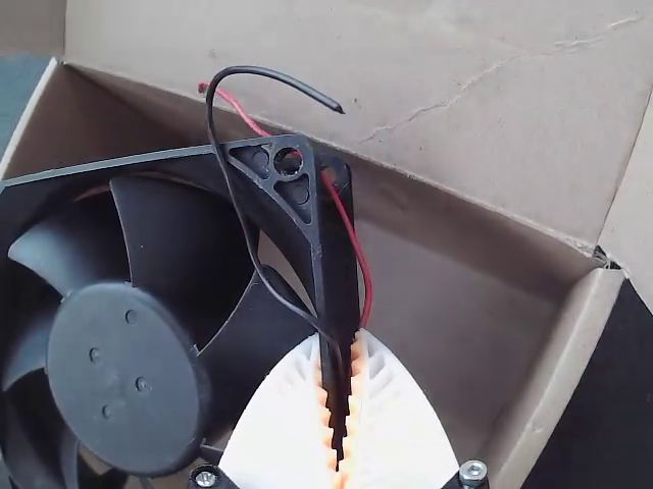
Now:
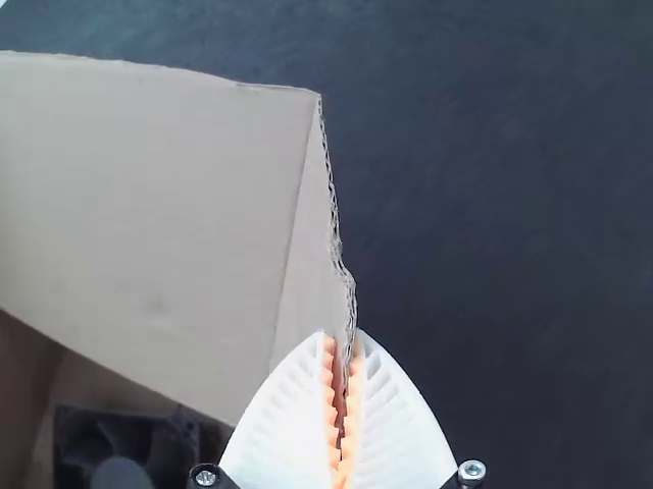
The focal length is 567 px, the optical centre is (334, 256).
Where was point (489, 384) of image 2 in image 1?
out of view
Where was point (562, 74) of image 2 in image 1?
out of view
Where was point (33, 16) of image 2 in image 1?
out of view
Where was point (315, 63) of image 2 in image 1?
out of view
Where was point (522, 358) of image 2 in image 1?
out of view
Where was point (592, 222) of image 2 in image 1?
out of view
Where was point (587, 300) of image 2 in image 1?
out of view
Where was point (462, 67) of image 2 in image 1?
out of view
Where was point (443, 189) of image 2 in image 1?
out of view
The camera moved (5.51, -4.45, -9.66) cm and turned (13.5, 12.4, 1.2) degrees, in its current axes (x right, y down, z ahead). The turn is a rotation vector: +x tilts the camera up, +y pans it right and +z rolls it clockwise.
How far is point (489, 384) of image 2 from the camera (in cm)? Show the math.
Match in image 1: out of view, so can't triangulate
Depth: about 28.8 cm
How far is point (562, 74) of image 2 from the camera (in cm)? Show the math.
Match in image 1: out of view, so can't triangulate
Depth: about 36.7 cm
